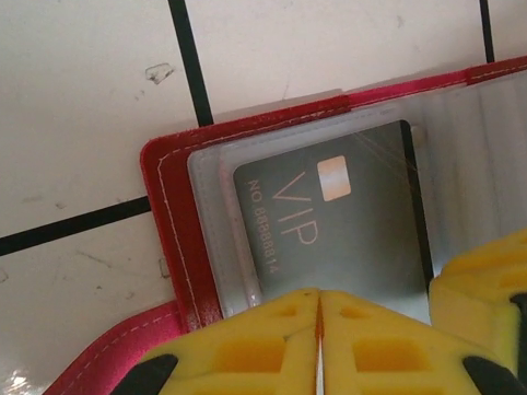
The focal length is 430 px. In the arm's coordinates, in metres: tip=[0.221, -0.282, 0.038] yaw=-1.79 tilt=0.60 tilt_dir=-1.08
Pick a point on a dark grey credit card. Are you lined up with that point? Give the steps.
Dark grey credit card: pixel (338, 216)
Where the gripper would land, going straight down: (281, 277)
Gap right in the image ≈ 0.017 m
Gap up in the image ≈ 0.014 m
Image right, in the arm's axes = (cos(yaw), sin(yaw)) = (cos(-1.79), sin(-1.79)) = (-0.217, -0.976)
Image up, in the arm's axes = (-sin(yaw), cos(yaw)) = (0.976, -0.217)
Move = gap right * image right + gap up * image up = 0.017 * (-0.217, -0.976) + 0.014 * (0.976, -0.217) = (0.010, -0.020) m
New position = tip + move = (0.221, -0.282) + (0.010, -0.020) = (0.231, -0.302) m
Length of the move = sqrt(0.010^2 + (-0.020)^2) = 0.022 m
Lined up (within 0.02 m)? 0.022 >= 0.02, so no
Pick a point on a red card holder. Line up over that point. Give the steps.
Red card holder: pixel (174, 205)
Where the gripper would land, going straight down: (281, 277)
Gap right in the image ≈ -0.025 m
Gap up in the image ≈ 0.020 m
Image right, in the arm's axes = (cos(yaw), sin(yaw)) = (cos(-1.79), sin(-1.79)) = (-0.217, -0.976)
Image up, in the arm's axes = (-sin(yaw), cos(yaw)) = (0.976, -0.217)
Move = gap right * image right + gap up * image up = -0.025 * (-0.217, -0.976) + 0.020 * (0.976, -0.217) = (0.025, 0.020) m
New position = tip + move = (0.221, -0.282) + (0.025, 0.020) = (0.246, -0.262) m
Length of the move = sqrt(0.025^2 + 0.020^2) = 0.032 m
Already lined up (within 0.02 m)? 0.032 >= 0.02, so no
